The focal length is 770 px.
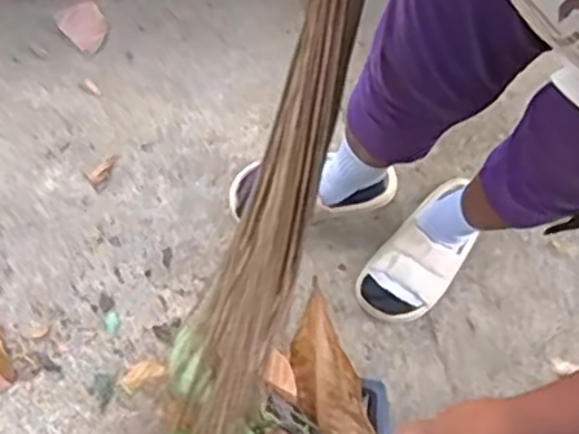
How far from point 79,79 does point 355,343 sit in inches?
22.16

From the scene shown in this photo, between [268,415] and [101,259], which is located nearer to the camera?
[268,415]

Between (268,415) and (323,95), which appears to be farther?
(268,415)

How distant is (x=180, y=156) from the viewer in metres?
1.144

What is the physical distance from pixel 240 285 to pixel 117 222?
413mm

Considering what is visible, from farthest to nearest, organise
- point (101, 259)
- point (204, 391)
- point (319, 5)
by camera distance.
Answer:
point (101, 259)
point (204, 391)
point (319, 5)

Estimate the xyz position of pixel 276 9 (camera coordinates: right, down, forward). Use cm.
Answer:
(-2.1, -32.0, 120.6)

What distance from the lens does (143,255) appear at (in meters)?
1.106

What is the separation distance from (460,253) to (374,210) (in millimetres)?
134

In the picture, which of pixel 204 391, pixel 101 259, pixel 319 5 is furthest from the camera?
pixel 101 259

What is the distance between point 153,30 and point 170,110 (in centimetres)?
13.0

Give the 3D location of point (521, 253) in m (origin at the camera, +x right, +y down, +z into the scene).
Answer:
(0.332, 0.053, 1.132)

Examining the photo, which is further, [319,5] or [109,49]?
[109,49]

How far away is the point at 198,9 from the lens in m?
1.196

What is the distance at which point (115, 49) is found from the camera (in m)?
1.163

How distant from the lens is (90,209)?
1109 millimetres

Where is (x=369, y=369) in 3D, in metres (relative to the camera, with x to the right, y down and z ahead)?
(0.111, 0.214, 1.081)

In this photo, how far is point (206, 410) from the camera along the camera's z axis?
36.19 inches

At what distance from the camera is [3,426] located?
40.90 inches

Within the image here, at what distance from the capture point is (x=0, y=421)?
3.416 feet

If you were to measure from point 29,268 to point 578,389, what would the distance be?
85.1 centimetres

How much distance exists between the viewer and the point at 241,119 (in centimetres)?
116.0

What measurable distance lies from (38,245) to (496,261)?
2.163 feet
